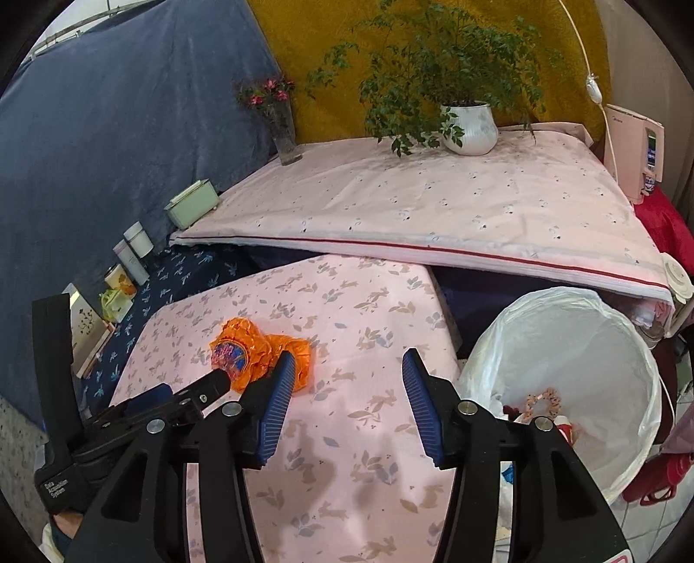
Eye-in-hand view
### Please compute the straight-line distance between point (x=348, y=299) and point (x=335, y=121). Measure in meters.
0.947

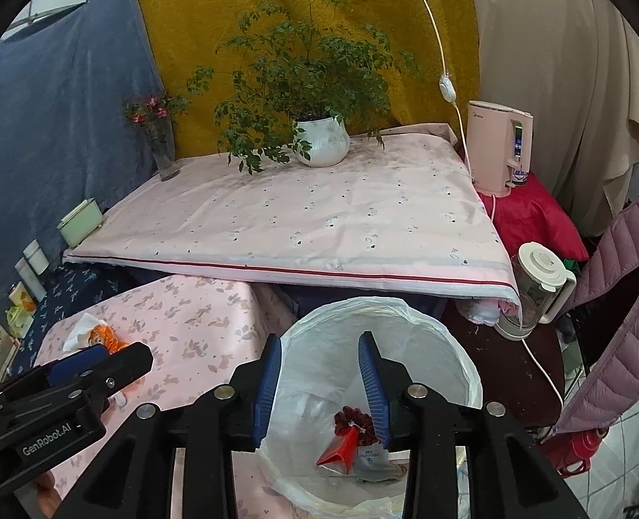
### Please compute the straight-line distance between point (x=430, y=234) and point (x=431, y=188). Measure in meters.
0.184

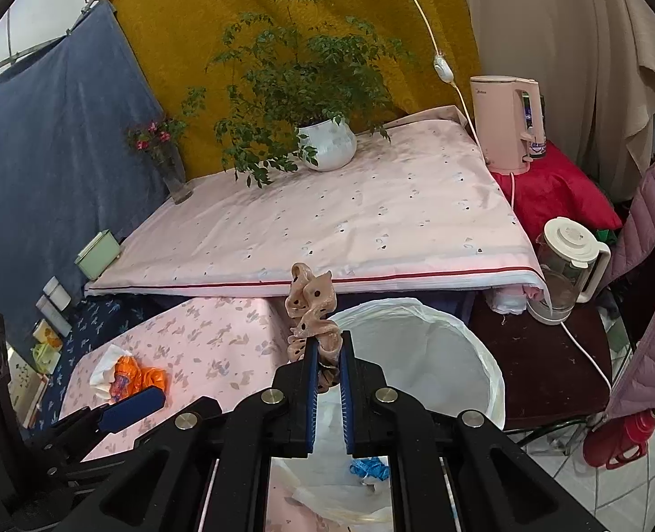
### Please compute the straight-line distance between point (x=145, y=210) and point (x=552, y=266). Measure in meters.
1.552

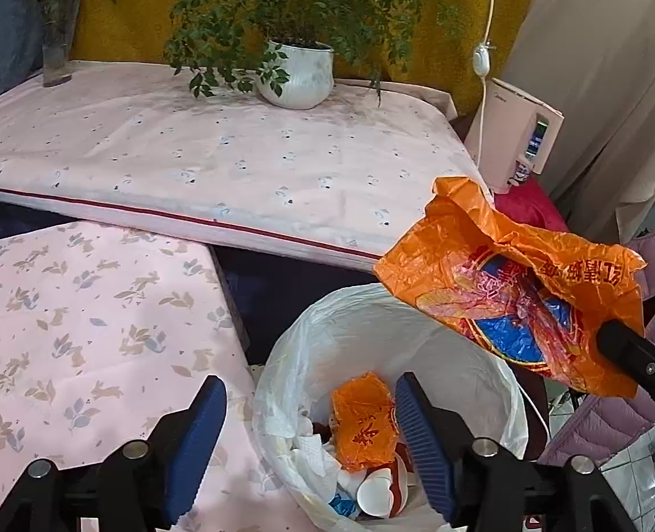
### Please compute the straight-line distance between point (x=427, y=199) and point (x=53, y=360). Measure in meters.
0.514

